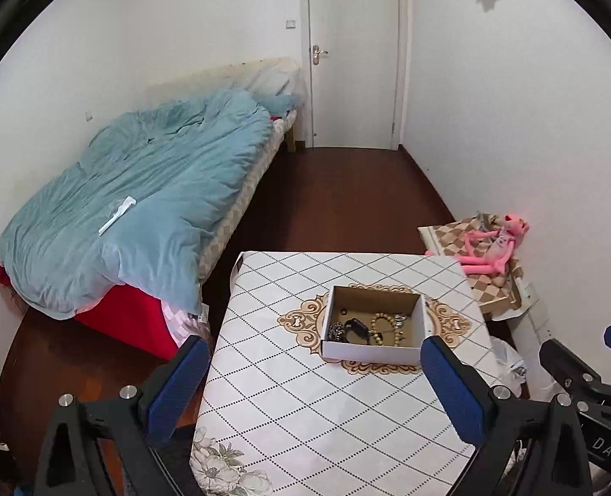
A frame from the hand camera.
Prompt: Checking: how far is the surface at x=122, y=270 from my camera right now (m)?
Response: 0.461 metres.

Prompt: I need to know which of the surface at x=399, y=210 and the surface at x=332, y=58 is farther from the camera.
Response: The surface at x=332, y=58.

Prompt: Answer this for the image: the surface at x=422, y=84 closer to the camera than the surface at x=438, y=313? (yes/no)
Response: No.

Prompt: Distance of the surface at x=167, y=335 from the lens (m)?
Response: 0.591 metres.

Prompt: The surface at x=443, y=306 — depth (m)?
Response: 0.505 metres.

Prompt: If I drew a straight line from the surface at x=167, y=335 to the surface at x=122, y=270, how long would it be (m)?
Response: 0.227 metres.

